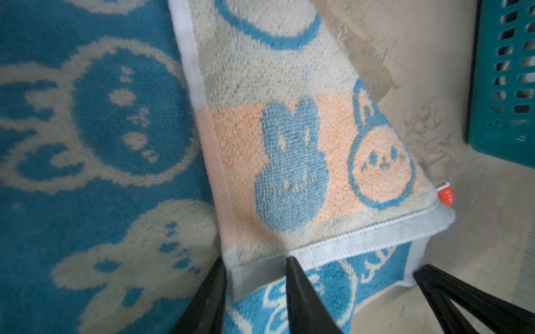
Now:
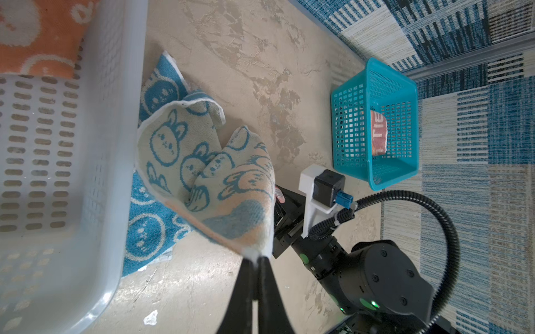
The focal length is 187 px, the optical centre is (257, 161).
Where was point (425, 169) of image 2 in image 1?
out of view
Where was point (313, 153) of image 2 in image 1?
[419, 117]
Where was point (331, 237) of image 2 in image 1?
moved
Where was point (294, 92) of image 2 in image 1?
out of view
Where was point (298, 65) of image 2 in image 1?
out of view
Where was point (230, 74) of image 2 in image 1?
out of view
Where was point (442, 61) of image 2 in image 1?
out of view
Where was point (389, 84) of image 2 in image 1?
out of view
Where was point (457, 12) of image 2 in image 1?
out of view
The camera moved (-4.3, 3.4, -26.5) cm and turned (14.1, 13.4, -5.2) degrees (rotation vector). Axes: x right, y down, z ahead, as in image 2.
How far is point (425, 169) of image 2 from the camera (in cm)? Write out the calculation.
Same point in image 1: out of view, so can't triangulate
Depth by eye ≈ 63.6 cm
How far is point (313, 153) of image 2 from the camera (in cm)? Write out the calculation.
Same point in image 1: (419, 117)
Lens distortion: small
Without the rotation = (419, 117) rotated by (-14.1, -13.4, 5.2) degrees = (353, 177)
Disparity in x = 353 − 313 = 40 px
Pixels from centre = 353 − 257 = 96 px
Depth = (focal length × move right − pixels from centre × move ahead) / disparity = (187 × (-4.3) − 96 × (-26.5)) / 40 = (-804.1 − (-2544)) / 40 = 1739.9 / 40 = 43.5 cm
